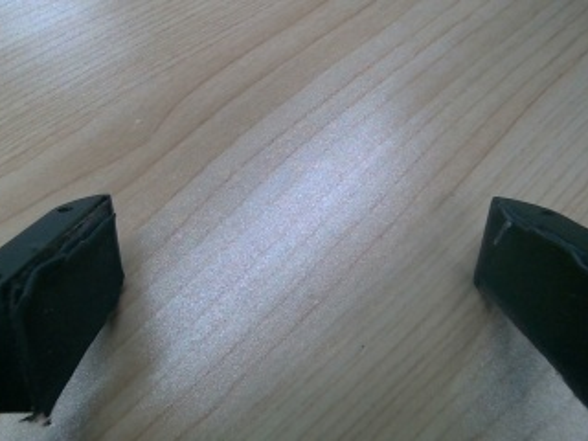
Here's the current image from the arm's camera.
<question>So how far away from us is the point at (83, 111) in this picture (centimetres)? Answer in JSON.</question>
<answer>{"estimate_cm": 11.7}</answer>
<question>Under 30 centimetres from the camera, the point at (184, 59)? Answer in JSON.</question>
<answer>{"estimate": true}</answer>
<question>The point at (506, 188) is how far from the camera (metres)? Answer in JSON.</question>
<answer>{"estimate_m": 0.117}</answer>
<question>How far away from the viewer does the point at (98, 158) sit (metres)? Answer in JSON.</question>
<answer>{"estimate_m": 0.111}</answer>
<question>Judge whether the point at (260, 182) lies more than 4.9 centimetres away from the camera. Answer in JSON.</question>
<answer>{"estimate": true}</answer>
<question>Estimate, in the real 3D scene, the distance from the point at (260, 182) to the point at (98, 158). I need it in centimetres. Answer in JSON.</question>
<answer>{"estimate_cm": 4.7}</answer>
